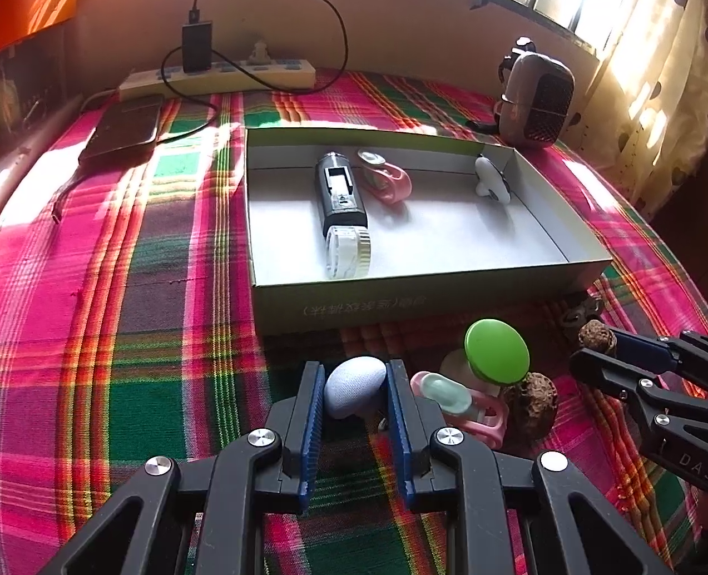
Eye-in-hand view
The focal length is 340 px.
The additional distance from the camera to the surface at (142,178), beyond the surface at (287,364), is 2.6 inches.
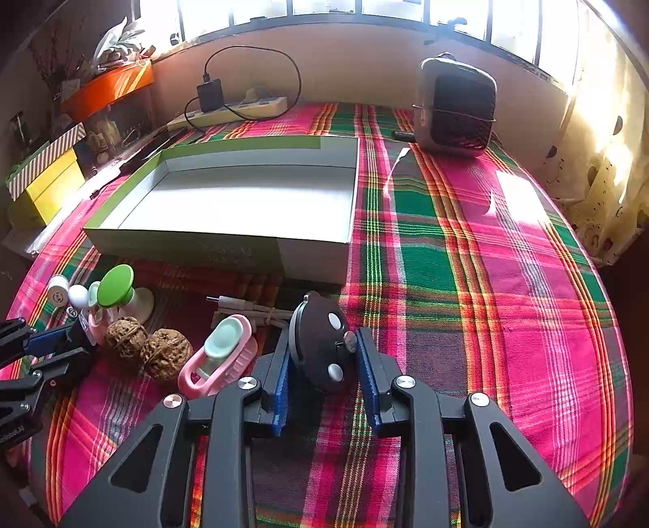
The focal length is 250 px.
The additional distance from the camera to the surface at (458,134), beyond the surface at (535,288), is 4.1 inches.
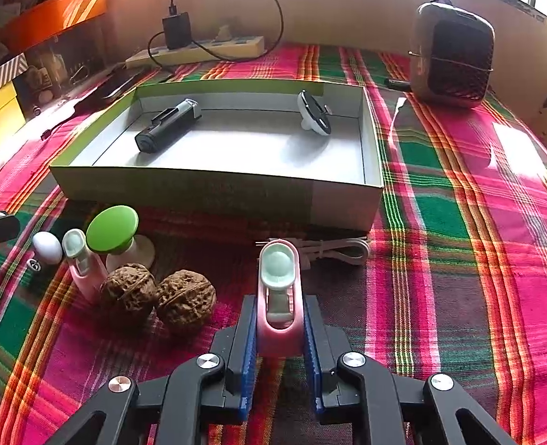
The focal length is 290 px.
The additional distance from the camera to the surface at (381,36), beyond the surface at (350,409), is 15.4 inches.
